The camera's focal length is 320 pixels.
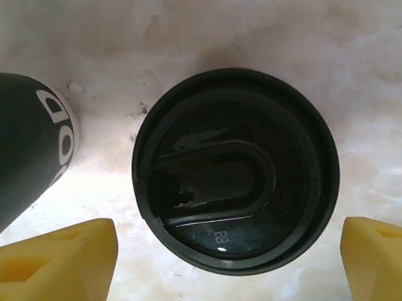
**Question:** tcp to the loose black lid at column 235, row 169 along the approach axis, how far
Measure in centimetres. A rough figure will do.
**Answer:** About 4 cm.

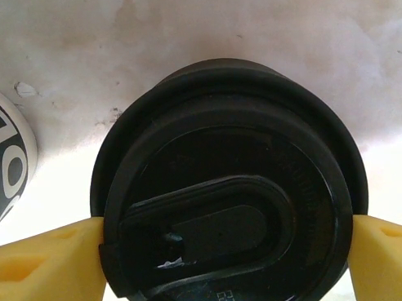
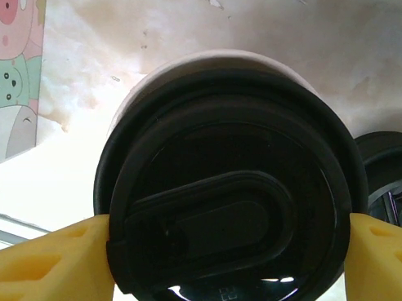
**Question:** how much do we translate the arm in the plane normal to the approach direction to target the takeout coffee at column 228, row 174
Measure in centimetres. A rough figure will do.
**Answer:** 0 cm to the left and 2 cm up, roughly.

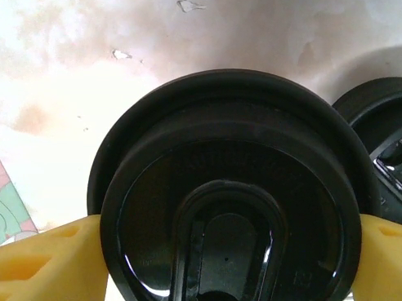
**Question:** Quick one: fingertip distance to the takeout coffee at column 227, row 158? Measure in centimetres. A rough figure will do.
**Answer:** That's about 3 cm.

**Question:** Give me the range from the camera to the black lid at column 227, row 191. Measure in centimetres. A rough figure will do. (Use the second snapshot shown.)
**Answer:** Roughly 9 cm.

